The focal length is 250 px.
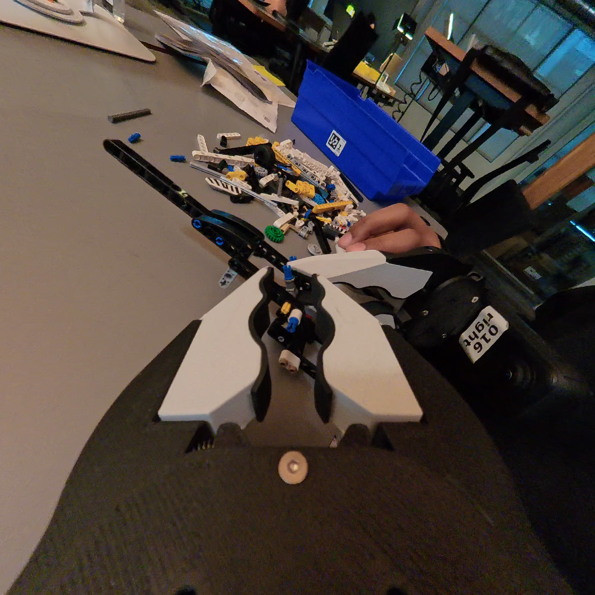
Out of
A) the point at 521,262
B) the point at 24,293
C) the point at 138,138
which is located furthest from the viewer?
the point at 521,262

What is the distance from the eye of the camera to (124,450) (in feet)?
0.185

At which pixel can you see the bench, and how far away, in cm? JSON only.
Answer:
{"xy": [65, 257], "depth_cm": 15.6}

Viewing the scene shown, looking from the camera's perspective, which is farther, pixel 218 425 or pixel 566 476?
pixel 566 476

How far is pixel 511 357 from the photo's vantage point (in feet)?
0.535

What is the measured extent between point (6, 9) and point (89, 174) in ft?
0.900

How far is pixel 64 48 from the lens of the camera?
29.2 cm

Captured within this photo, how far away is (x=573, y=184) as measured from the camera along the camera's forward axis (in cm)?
397.0

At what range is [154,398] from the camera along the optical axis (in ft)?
0.220

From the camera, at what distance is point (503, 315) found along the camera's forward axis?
0.182 m

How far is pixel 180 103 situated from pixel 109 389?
0.394 metres

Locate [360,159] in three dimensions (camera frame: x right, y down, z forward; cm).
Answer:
(11.9, -26.1, 47.2)

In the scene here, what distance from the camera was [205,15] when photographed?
145.48 inches

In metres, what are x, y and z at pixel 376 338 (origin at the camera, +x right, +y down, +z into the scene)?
(0.028, 0.015, 0.087)

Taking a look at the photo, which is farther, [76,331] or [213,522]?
[76,331]

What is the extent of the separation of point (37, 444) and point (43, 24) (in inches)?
18.18

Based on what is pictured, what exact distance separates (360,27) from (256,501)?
8.548 ft

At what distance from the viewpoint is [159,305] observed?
167mm
